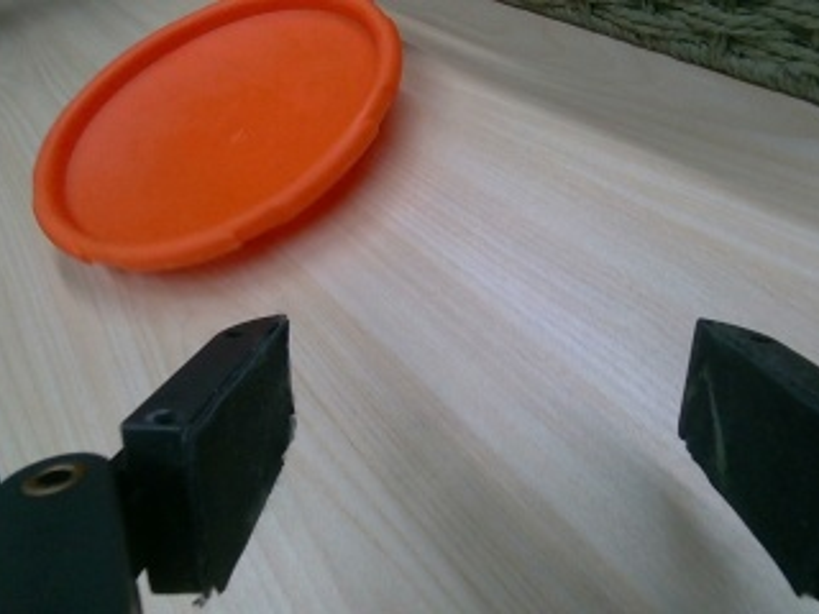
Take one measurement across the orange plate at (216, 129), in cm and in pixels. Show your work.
Real size ≈ 14.3 cm
Opposite edges: (39, 221), (395, 35)
Size in pixels = √((395 − 39)² + (221 − 35)²) = 402 px
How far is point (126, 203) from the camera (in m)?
0.208
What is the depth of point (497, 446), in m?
0.132
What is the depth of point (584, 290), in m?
0.150
